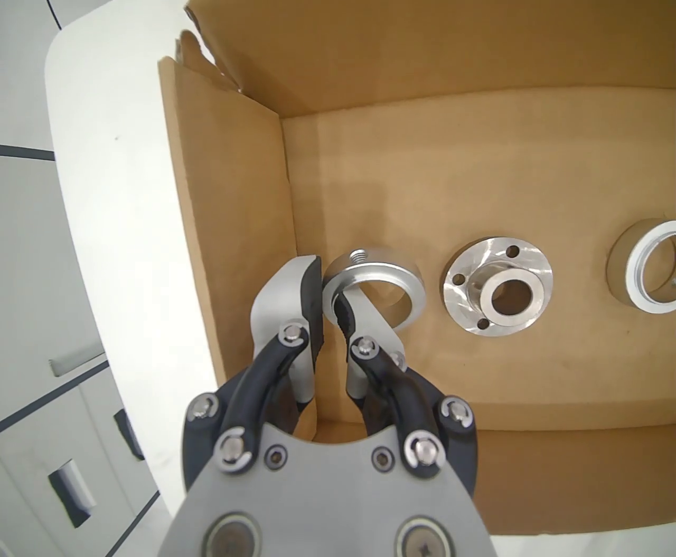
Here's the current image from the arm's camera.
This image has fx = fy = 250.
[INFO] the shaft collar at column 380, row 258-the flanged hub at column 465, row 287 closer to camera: the shaft collar
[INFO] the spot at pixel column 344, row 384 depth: 174 mm
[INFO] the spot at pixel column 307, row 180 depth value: 146 mm
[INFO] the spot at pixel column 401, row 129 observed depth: 132 mm
